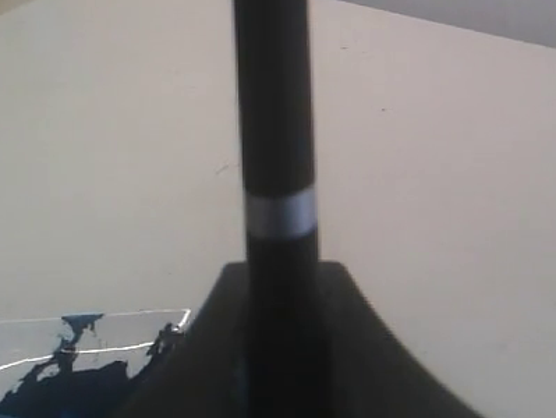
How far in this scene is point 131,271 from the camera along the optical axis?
1.561ft

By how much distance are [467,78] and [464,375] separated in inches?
11.60

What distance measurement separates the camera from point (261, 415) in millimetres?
102

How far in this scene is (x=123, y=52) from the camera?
808mm

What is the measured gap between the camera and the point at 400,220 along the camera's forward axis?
1.465 ft

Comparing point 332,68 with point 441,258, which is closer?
point 441,258

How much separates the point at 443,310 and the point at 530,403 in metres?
0.068

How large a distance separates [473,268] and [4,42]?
0.795m

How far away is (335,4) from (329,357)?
710 millimetres

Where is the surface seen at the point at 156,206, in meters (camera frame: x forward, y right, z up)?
(0.529, -0.093, 0.002)

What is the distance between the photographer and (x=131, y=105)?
2.251ft

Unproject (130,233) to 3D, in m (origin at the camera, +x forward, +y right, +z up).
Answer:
(0.512, -0.109, -0.018)

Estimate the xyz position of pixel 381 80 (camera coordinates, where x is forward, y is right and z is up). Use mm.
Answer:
(598, 91, 113)

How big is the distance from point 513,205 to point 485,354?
0.116 m

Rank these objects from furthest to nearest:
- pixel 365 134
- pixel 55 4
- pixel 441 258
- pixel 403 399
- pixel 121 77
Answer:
pixel 55 4, pixel 121 77, pixel 365 134, pixel 441 258, pixel 403 399

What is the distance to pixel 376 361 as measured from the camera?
3.60 inches

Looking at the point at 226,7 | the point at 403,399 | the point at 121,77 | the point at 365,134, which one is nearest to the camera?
the point at 403,399

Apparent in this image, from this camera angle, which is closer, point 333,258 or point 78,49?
point 333,258

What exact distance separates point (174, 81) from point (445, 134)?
31.4 centimetres

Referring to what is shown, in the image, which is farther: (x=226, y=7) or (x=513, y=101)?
(x=226, y=7)

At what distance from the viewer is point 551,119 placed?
490 mm

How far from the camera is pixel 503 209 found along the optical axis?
0.430m

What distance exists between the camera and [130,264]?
48.2 centimetres
